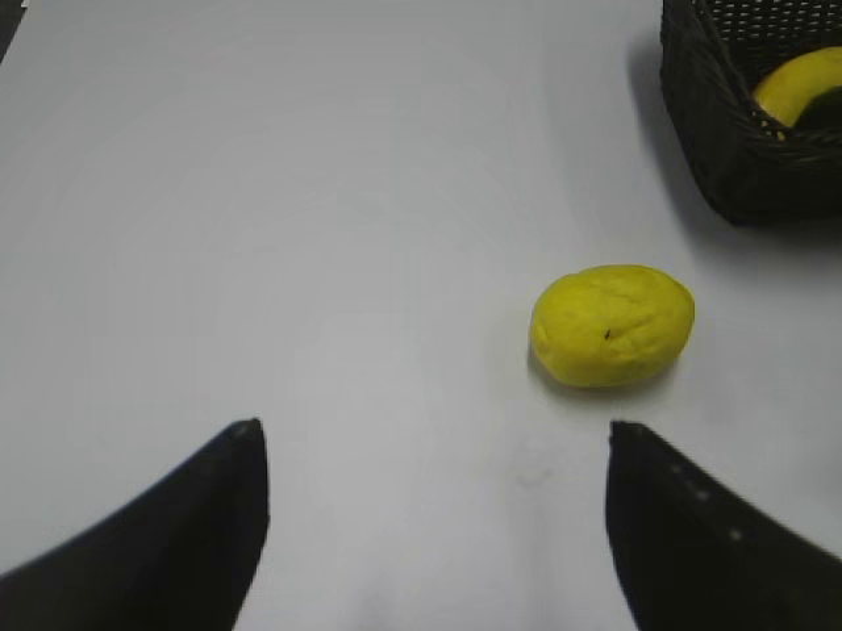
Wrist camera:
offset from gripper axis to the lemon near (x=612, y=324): 9 cm right and 5 cm down
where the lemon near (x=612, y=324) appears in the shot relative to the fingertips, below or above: above
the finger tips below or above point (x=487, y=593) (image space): above
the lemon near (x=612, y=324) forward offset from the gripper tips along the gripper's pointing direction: 19 cm
